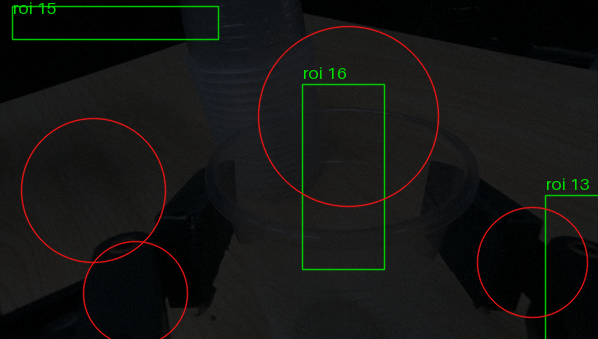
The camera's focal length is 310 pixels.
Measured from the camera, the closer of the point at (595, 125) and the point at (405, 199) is the point at (405, 199).
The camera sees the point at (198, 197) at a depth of 2.9 in.
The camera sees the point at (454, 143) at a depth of 3.2 in.
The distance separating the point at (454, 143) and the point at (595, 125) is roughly 9.5 in.
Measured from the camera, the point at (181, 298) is 2.8 in away.
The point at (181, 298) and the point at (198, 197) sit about 1.0 in from each other.
